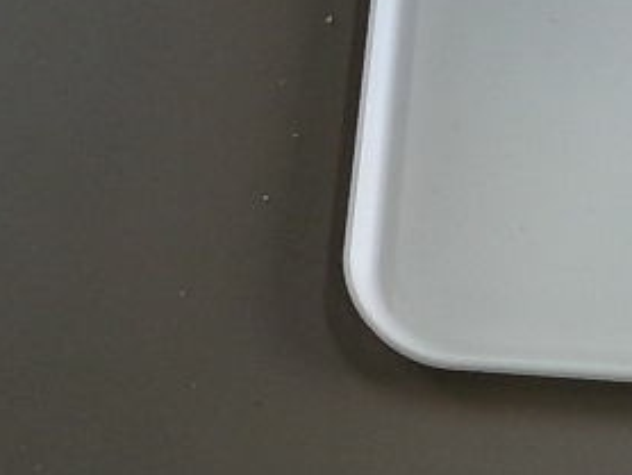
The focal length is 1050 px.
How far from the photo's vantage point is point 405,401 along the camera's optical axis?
0.313 m

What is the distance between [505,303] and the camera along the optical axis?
32.3 centimetres

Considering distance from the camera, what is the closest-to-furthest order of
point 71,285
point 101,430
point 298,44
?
point 101,430
point 71,285
point 298,44

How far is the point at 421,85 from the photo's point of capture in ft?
1.178

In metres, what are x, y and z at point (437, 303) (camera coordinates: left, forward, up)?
(-0.038, 0.325, -0.021)

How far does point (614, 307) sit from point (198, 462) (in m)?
0.135

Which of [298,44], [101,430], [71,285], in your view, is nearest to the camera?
[101,430]

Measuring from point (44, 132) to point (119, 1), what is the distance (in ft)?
0.188

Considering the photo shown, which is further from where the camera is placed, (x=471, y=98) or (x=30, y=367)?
(x=471, y=98)

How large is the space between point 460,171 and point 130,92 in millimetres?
117

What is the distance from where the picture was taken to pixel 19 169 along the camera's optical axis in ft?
1.177

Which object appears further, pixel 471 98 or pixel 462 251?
pixel 471 98

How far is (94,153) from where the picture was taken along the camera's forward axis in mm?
359

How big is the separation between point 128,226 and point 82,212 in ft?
0.054

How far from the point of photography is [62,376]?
326 mm

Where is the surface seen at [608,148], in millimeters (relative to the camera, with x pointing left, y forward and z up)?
(-96, 343, 29)

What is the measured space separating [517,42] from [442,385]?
0.126 m

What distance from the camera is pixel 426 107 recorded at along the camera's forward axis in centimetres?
35.5

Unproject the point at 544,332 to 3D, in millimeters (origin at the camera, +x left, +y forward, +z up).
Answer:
(-70, 318, -29)

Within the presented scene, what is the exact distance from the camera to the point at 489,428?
307 millimetres

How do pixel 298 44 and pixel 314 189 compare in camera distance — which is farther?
pixel 298 44

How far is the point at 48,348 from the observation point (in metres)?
0.330

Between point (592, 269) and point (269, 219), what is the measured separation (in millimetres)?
104
